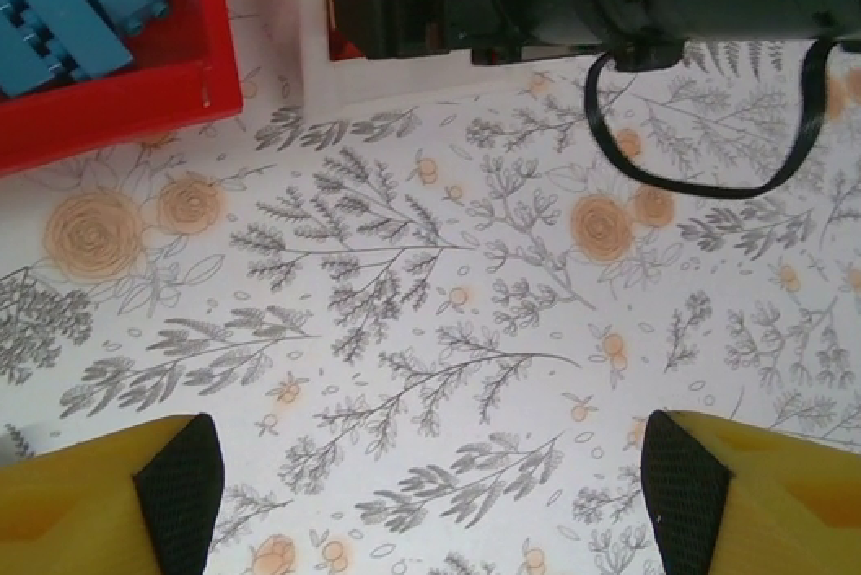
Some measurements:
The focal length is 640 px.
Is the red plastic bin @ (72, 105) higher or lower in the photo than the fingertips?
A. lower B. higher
B.
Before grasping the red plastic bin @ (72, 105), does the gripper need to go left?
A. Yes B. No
A.
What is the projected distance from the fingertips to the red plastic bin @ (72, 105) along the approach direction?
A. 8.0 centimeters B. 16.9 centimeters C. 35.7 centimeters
B.
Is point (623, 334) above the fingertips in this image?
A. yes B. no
A.
